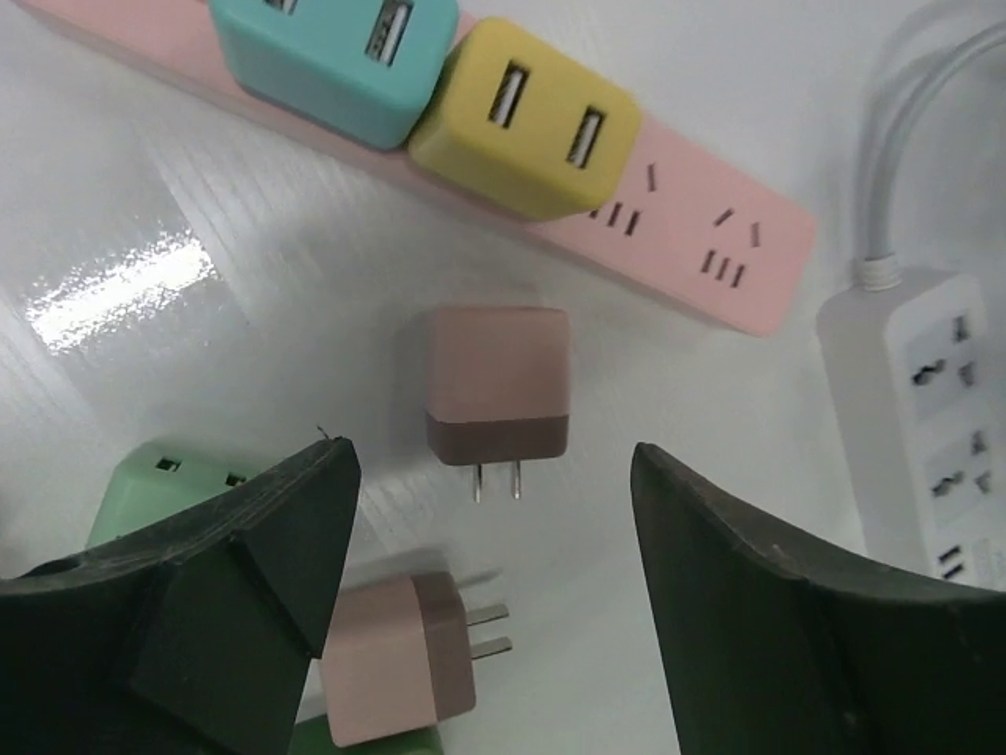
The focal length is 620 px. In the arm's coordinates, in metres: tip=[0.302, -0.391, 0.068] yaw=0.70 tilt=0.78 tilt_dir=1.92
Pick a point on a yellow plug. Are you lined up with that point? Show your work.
Yellow plug: pixel (527, 118)
Going straight down, the gripper lands at: (463, 424)
Offset right in the image ≈ 0.002 m
Offset up in the image ≈ 0.072 m
Image right, in the arm's axes = (cos(yaw), sin(yaw)) = (cos(0.70), sin(0.70)) = (0.765, 0.644)
Image up, in the arm's axes = (-sin(yaw), cos(yaw)) = (-0.644, 0.765)
Move = offset right * image right + offset up * image up = 0.002 * (0.765, 0.644) + 0.072 * (-0.644, 0.765) = (-0.045, 0.056) m
New position = tip + move = (0.302, -0.391) + (-0.045, 0.056) = (0.257, -0.335) m
Length of the move = sqrt((-0.045)^2 + 0.056^2) = 0.072 m
Lined up (within 0.02 m)? 0.072 >= 0.02, so no
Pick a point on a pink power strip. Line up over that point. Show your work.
Pink power strip: pixel (692, 236)
Going straight down, the gripper lands at: (463, 424)
Offset right in the image ≈ 0.071 m
Offset up in the image ≈ 0.054 m
Image right, in the arm's axes = (cos(yaw), sin(yaw)) = (cos(0.70), sin(0.70)) = (0.765, 0.644)
Image up, in the arm's axes = (-sin(yaw), cos(yaw)) = (-0.644, 0.765)
Move = offset right * image right + offset up * image up = 0.071 * (0.765, 0.644) + 0.054 * (-0.644, 0.765) = (0.020, 0.087) m
New position = tip + move = (0.302, -0.391) + (0.020, 0.087) = (0.322, -0.304) m
Length of the move = sqrt(0.020^2 + 0.087^2) = 0.089 m
Lined up already (within 0.02 m)? 0.089 >= 0.02, so no
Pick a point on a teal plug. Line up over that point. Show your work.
Teal plug: pixel (324, 46)
Going straight down, the gripper lands at: (463, 424)
Offset right in the image ≈ -0.035 m
Offset up in the image ≈ 0.081 m
Image right, in the arm's axes = (cos(yaw), sin(yaw)) = (cos(0.70), sin(0.70)) = (0.765, 0.644)
Image up, in the arm's axes = (-sin(yaw), cos(yaw)) = (-0.644, 0.765)
Move = offset right * image right + offset up * image up = -0.035 * (0.765, 0.644) + 0.081 * (-0.644, 0.765) = (-0.079, 0.039) m
New position = tip + move = (0.302, -0.391) + (-0.079, 0.039) = (0.223, -0.352) m
Length of the move = sqrt((-0.079)^2 + 0.039^2) = 0.088 m
Lined up already (within 0.02 m)? 0.088 >= 0.02, so no
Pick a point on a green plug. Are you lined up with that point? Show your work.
Green plug: pixel (157, 480)
Going straight down, the gripper lands at: (463, 424)
Offset right in the image ≈ -0.079 m
Offset up in the image ≈ -0.010 m
Image right, in the arm's axes = (cos(yaw), sin(yaw)) = (cos(0.70), sin(0.70)) = (0.765, 0.644)
Image up, in the arm's axes = (-sin(yaw), cos(yaw)) = (-0.644, 0.765)
Move = offset right * image right + offset up * image up = -0.079 * (0.765, 0.644) + (-0.010) * (-0.644, 0.765) = (-0.054, -0.059) m
New position = tip + move = (0.302, -0.391) + (-0.054, -0.059) = (0.248, -0.450) m
Length of the move = sqrt((-0.054)^2 + (-0.059)^2) = 0.080 m
Lined up (within 0.02 m)? 0.080 >= 0.02, so no
